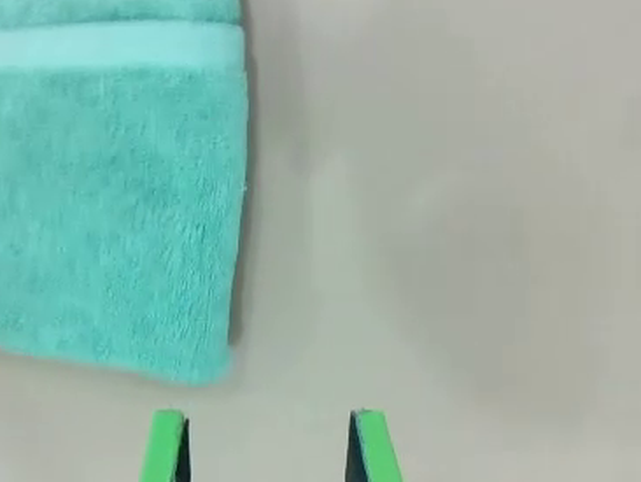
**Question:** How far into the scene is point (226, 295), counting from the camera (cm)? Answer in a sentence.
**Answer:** The distance from the camera to point (226, 295) is 28.1 cm.

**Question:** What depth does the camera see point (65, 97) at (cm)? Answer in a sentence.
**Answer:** The scene depth at point (65, 97) is 27.3 cm.

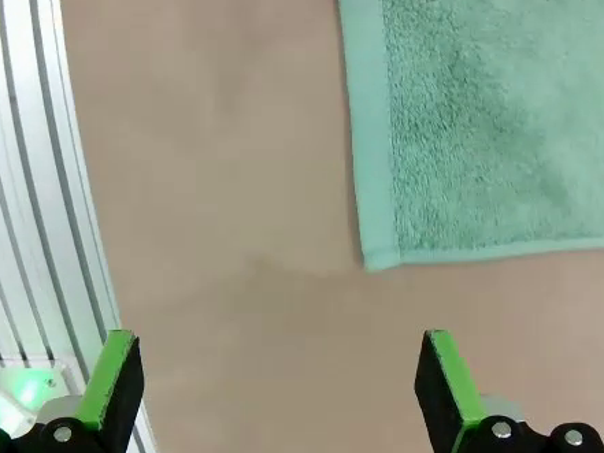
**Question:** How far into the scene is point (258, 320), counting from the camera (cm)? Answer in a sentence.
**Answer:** The distance from the camera to point (258, 320) is 24.1 cm.

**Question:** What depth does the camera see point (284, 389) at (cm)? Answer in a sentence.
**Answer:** The scene depth at point (284, 389) is 25.6 cm.

